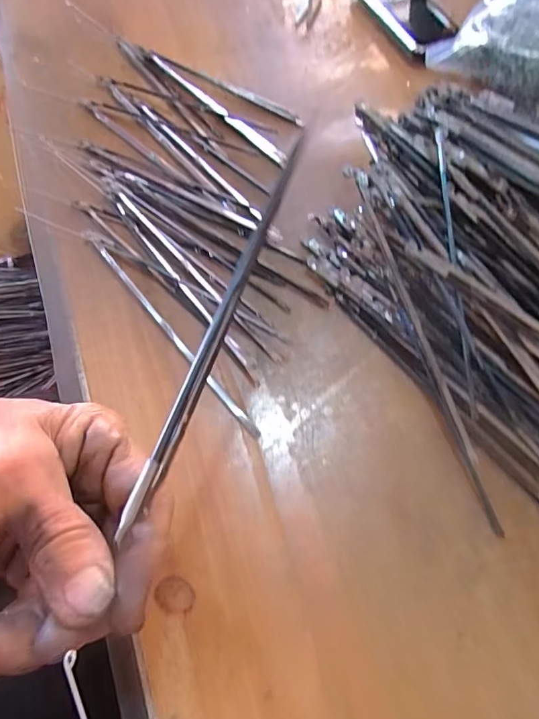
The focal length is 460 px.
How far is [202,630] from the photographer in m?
0.234

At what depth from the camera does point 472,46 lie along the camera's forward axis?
0.375 meters

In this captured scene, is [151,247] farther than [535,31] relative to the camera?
No

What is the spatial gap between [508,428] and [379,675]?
0.149 m

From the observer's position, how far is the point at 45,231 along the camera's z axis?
32.8 cm

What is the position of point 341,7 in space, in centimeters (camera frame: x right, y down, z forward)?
(7.2, -35.2, 45.9)

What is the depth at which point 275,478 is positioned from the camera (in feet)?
0.877

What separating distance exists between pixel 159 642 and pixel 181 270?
22.0cm

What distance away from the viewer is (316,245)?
1.082 feet

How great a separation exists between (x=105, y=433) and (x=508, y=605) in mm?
220

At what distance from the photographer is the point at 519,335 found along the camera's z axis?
0.908 feet

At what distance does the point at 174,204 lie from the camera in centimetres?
34.3

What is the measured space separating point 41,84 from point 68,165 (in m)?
0.107

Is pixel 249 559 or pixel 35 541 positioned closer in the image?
pixel 35 541

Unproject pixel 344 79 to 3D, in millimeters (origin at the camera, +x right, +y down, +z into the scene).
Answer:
(68, -255, 419)

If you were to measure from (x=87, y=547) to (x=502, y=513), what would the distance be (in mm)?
219

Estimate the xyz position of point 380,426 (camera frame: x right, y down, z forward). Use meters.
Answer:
(0.066, 0.040, 0.279)

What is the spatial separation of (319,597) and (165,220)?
26.3 cm

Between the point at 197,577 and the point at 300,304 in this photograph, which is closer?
the point at 197,577

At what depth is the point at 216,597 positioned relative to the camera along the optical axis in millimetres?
240

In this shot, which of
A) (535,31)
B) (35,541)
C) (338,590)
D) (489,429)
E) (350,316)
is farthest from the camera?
(535,31)

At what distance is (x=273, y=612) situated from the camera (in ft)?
0.780

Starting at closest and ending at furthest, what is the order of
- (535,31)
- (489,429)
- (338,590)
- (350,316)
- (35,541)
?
1. (35,541)
2. (338,590)
3. (489,429)
4. (350,316)
5. (535,31)
